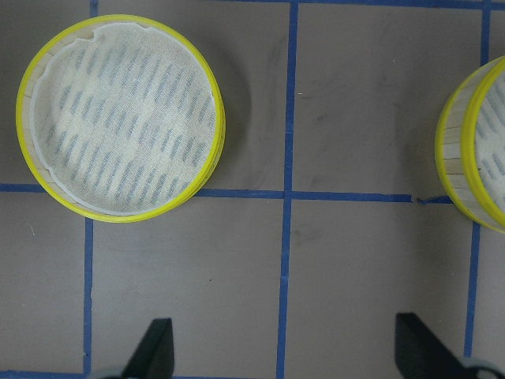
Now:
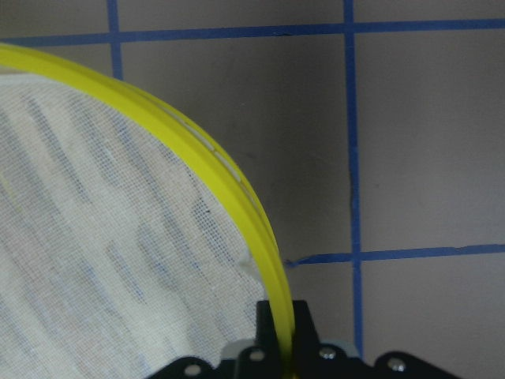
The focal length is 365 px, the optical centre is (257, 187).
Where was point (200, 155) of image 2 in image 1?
moved
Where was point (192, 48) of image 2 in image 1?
[356, 11]
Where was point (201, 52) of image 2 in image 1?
[363, 15]
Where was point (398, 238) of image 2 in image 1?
out of view
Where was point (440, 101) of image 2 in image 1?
out of view
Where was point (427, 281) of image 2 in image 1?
out of view
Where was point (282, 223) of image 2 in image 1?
[417, 165]
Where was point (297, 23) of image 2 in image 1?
out of view
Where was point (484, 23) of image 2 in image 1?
out of view
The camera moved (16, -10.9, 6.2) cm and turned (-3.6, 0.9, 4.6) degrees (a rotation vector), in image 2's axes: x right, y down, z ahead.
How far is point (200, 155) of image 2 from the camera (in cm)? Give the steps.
Same point in image 1: it moved, so can't triangulate
Depth ≈ 11.8 cm
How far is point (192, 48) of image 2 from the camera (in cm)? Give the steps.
Same point in image 1: (356, 11)
Lens distortion: small
Without the rotation = (356, 11) rotated by (3.6, -0.9, -4.6) degrees = (337, -25)
Disparity in x = 337 - 192 = 145 px
Pixels from centre = 337 - 257 = 80 px
Depth = (focal length · move right - pixels from centre · move ahead) / disparity = (365 · 16 - 80 · 6.2) / 145 = (5840 - 496) / 145 = 5344 / 145 = 36.9 cm
